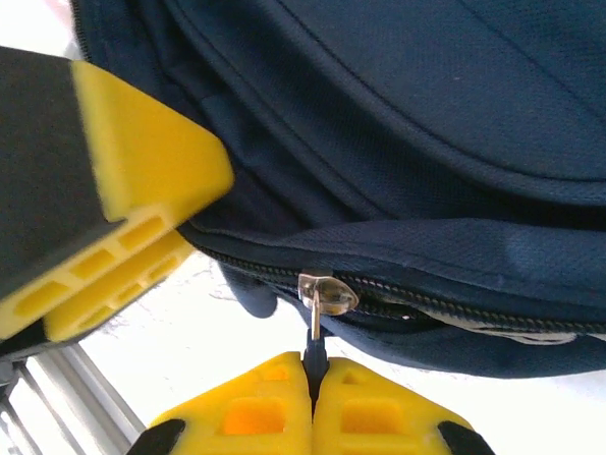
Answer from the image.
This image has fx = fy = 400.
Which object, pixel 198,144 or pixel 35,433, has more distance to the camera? Pixel 35,433
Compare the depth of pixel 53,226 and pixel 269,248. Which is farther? Pixel 269,248
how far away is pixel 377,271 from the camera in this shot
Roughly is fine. 0.09m
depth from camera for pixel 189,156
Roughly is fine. 0.09m
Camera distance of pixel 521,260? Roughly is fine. 0.08m
